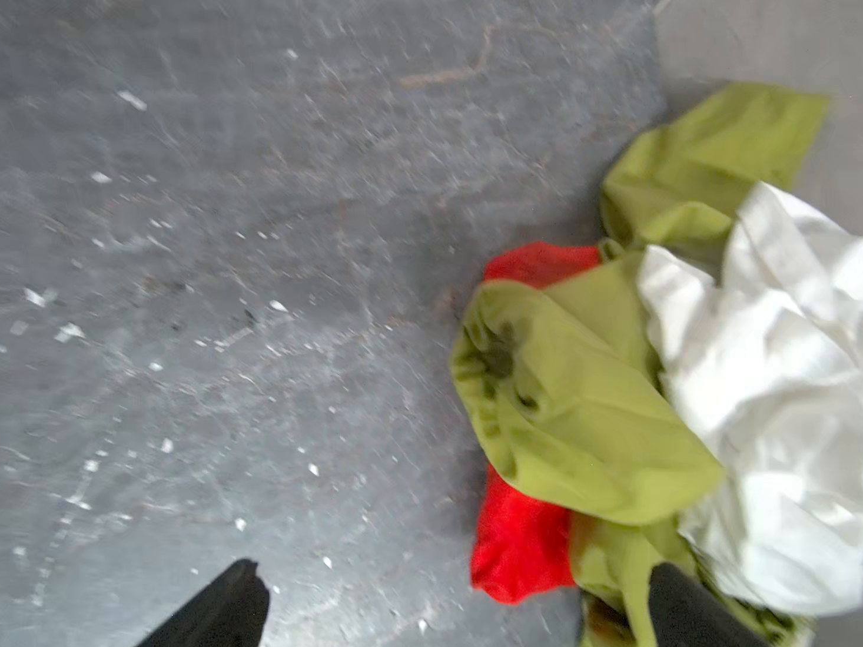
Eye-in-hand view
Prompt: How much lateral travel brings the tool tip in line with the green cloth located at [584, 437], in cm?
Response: Looks like 5.9cm right.

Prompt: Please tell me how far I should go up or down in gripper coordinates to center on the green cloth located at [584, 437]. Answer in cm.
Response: It's 2.3cm down in the gripper's frame.

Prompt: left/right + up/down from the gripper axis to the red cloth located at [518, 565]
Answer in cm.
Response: Shift 3.9cm right and 12.2cm down.

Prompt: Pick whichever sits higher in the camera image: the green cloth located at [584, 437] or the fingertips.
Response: The green cloth located at [584, 437] is higher in the camera image.

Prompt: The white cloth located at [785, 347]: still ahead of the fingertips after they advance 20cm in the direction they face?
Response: no

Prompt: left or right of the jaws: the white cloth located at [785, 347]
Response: Right, no doubt.

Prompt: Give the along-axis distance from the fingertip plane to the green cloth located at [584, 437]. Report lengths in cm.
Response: Close to 7.8cm.

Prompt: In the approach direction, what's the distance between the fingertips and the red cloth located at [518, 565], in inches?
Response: Roughly 3.7in ahead of the tips.

